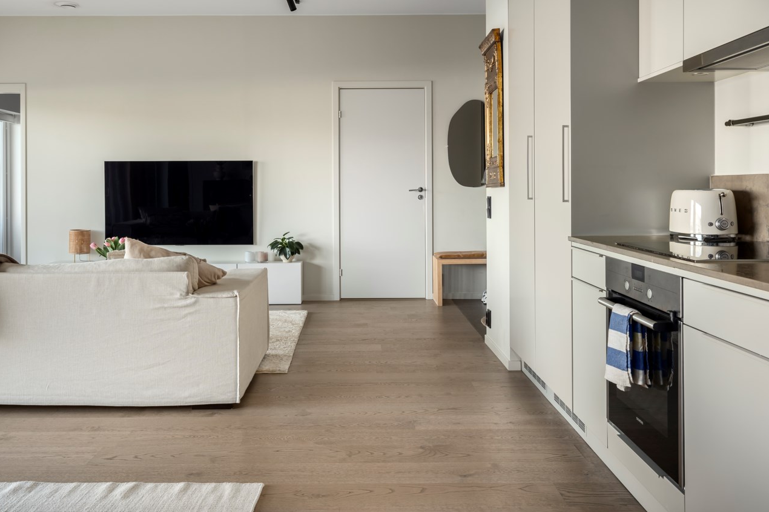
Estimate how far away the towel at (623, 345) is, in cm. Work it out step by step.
Edges: (615, 303), (628, 389)
Real size ~ 28.8 cm
Size in pixels = sqrt((628 - 615)**2 + (389 - 303)**2) = 87 px
Focal length ~ 650 px
Depth = focal length * real size / size in pixels = 650 * 28.8 / 87 = 215.2 cm
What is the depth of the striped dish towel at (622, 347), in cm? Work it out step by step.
Edges: (615, 303), (628, 388)
Real size ~ 28.6 cm
Size in pixels = sqrt((628 - 615)**2 + (388 - 303)**2) = 86 px
Depth = focal length * real size / size in pixels = 650 * 28.6 / 86 = 216.2 cm
